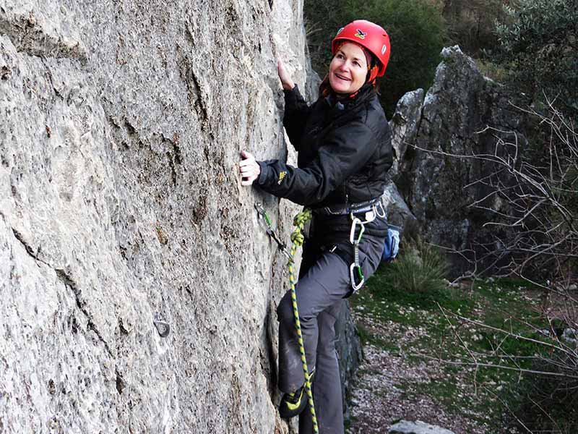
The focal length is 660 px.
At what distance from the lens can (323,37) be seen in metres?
15.9

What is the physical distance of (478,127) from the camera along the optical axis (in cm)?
1294

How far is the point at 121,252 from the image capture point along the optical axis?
83.7 inches

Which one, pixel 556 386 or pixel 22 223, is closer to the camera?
pixel 22 223

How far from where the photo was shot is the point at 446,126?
13039 mm

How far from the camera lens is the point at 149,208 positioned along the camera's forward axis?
2.36 meters

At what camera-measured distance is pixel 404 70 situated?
15.3 metres

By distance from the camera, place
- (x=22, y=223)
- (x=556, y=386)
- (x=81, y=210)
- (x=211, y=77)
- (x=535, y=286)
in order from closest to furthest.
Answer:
1. (x=22, y=223)
2. (x=81, y=210)
3. (x=211, y=77)
4. (x=556, y=386)
5. (x=535, y=286)

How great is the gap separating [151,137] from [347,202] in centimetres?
150

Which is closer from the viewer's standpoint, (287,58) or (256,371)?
(256,371)

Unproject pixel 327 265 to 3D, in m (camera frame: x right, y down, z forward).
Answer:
(0.21, 0.26, 3.59)

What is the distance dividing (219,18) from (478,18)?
17.4 m

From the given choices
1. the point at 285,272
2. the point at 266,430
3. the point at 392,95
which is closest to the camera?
the point at 266,430

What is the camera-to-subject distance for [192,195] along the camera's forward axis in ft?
8.77

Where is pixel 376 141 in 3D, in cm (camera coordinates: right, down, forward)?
(47, -40, 351)

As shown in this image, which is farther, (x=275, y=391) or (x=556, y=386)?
(x=556, y=386)

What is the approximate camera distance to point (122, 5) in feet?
7.37

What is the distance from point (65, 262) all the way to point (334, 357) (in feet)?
8.15

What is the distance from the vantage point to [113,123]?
2.21 metres

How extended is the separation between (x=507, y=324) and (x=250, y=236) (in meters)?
7.32

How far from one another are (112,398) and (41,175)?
65 centimetres

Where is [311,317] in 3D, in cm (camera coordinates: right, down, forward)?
(12, 53, 348)

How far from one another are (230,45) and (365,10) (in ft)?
45.5
